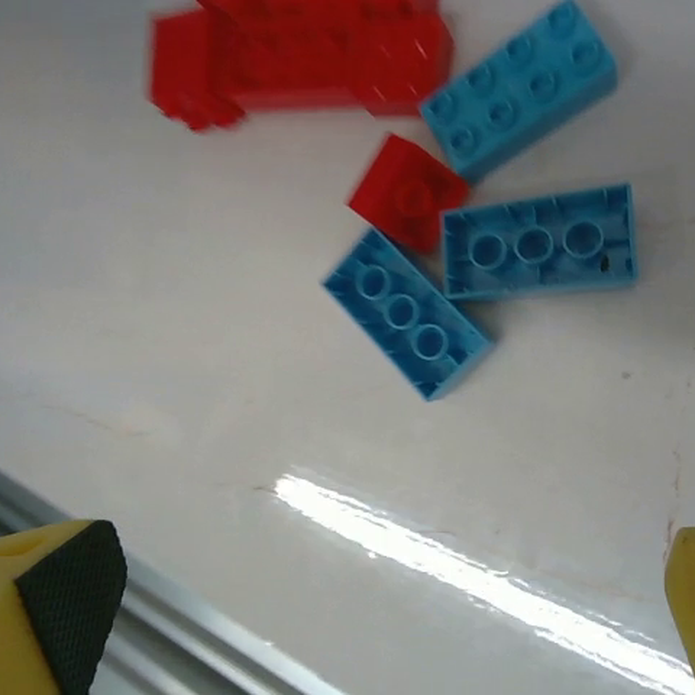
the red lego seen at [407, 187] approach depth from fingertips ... 14.3 centimetres
